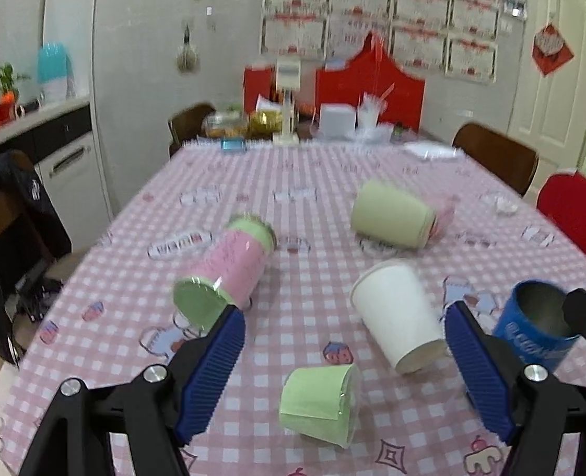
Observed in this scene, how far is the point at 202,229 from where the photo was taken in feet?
1.573

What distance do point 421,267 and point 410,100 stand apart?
3.024 feet

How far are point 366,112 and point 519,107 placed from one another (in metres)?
1.005

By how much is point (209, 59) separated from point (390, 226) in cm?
117.7

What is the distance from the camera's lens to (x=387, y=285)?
27.7 cm

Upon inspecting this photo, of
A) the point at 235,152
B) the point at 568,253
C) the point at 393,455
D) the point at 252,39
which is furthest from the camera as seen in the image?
the point at 252,39

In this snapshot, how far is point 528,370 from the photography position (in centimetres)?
6.5

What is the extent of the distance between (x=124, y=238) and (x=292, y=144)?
1.795 ft

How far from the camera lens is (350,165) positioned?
2.390 ft

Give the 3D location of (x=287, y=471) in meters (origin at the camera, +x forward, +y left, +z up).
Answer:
(0.191, 0.011, -0.169)

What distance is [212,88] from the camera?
1.256 metres

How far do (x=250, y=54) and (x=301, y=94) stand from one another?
28.5cm

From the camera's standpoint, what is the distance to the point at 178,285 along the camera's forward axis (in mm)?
286

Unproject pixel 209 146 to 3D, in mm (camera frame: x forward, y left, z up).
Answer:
(851, 236, 248)

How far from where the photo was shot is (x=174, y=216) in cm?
51.6

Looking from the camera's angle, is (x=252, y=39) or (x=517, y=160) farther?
(x=252, y=39)

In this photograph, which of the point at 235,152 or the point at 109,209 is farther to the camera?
the point at 109,209

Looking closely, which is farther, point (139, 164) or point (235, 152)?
point (139, 164)

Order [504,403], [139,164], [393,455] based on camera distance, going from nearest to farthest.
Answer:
[504,403] < [393,455] < [139,164]

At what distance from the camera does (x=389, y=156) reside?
797 millimetres

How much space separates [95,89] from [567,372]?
5.941 feet

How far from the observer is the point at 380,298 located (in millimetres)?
274

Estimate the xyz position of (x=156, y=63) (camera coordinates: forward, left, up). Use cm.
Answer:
(118.2, 63.2, 74.5)
